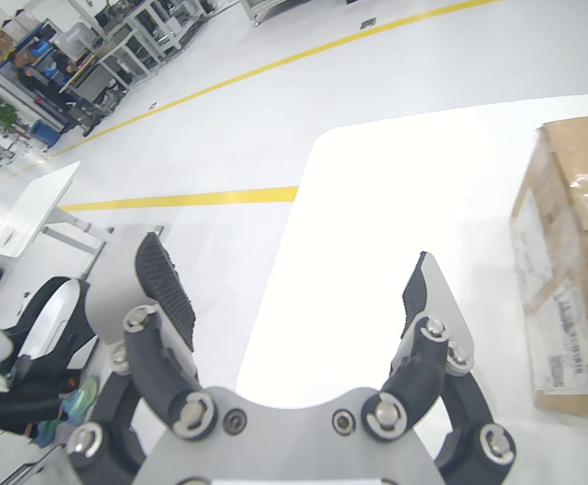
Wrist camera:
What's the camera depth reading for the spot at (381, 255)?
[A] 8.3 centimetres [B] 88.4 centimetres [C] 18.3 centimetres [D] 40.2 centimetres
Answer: [D] 40.2 centimetres
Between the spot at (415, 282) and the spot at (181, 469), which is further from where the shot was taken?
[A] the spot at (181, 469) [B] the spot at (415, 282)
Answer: [B] the spot at (415, 282)
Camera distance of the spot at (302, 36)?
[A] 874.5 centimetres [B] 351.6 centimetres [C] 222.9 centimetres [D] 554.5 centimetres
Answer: [C] 222.9 centimetres
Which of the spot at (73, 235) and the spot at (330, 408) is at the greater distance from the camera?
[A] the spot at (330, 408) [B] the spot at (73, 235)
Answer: [B] the spot at (73, 235)
